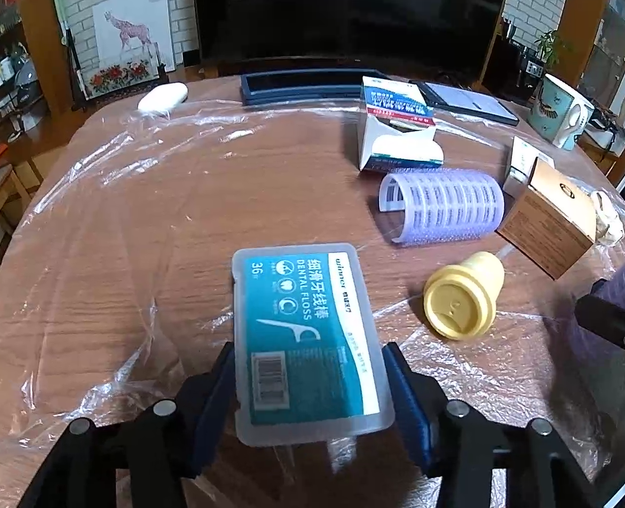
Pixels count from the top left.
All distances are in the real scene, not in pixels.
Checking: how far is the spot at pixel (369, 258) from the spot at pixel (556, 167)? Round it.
~29 cm
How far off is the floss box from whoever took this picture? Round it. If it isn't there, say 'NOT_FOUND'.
~10 cm
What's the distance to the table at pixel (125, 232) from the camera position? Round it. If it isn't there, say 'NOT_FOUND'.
~16 cm
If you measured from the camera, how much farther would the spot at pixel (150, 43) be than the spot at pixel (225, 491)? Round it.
~96 cm
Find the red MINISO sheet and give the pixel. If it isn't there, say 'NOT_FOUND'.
NOT_FOUND
